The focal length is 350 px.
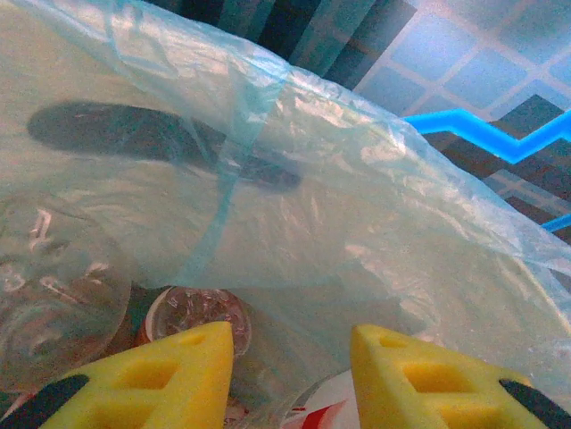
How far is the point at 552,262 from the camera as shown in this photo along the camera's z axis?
0.10 meters

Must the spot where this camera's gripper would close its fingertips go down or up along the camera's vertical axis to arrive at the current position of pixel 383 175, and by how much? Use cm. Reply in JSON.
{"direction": "up", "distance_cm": 4.7}

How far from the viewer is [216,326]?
0.277 feet

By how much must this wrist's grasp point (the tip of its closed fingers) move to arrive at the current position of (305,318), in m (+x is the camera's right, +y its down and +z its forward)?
(0.008, 0.015, 0.070)

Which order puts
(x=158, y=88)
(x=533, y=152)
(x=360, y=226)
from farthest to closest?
(x=533, y=152) > (x=360, y=226) > (x=158, y=88)

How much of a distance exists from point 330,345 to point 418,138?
0.333ft

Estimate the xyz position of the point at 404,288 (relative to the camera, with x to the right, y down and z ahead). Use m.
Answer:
(0.043, 0.027, 0.126)

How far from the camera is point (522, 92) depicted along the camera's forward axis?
0.20m

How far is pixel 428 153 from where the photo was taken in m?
0.11

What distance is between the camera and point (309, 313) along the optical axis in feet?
0.52

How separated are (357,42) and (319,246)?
0.385 ft

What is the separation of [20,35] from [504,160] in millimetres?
269

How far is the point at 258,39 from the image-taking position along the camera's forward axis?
0.19 meters

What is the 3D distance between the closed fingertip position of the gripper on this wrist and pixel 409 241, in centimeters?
5.5

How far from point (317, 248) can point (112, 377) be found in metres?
0.09

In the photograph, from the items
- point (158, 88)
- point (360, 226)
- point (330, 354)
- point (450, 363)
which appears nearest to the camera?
point (450, 363)

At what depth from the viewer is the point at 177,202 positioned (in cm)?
14.0

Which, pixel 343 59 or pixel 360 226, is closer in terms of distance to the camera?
pixel 360 226

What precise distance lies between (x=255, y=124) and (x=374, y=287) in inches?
2.88

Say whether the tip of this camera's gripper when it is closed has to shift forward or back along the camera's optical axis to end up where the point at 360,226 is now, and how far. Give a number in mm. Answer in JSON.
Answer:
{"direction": "forward", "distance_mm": 32}

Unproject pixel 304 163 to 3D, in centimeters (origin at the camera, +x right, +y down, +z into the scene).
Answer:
(0.6, -1.7, 11.6)

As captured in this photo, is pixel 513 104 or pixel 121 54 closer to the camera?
pixel 121 54

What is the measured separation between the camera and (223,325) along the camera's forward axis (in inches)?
3.36

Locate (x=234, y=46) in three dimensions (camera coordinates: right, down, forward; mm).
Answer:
(-13, -44, 91)

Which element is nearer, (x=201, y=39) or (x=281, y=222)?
(x=201, y=39)

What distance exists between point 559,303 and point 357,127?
8.0 centimetres

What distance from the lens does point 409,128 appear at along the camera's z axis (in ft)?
0.35
